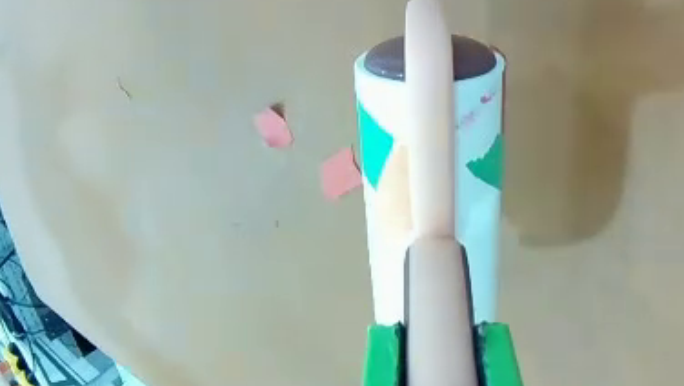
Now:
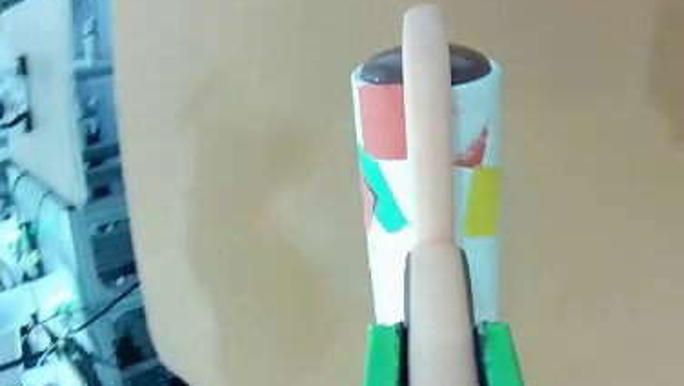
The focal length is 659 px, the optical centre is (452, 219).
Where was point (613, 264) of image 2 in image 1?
[300, 166]
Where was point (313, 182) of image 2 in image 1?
[87, 113]
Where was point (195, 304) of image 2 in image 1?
[44, 240]
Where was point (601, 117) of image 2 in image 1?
[260, 19]
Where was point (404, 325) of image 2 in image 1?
on the gripper
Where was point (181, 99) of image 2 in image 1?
out of view
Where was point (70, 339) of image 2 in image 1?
out of view
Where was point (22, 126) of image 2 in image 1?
out of view
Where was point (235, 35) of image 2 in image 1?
out of view
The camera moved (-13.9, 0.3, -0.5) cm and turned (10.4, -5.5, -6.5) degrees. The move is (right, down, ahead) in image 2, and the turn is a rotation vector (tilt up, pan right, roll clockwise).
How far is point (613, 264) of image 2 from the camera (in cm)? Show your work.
In image 1: (300, 166)
Lens distortion: small
Without the rotation = (300, 166) rotated by (-10.4, 5.5, 6.5) degrees = (366, 273)
Shift in x = 366 - 613 = -247 px
Pixels from centre = 366 - 452 = -86 px
Depth = (focal length * move right - pixels from centre * move ahead) / shift = (659 * (-13.9) - (-86) * (-0.5)) / (-247) = (-9160.1 - 43) / (-247) = -9203.1 / (-247) = 37.3 cm
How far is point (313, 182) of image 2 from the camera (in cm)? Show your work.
In image 1: (87, 113)
Lens distortion: too large to triangulate
Estimated depth: about 54.5 cm
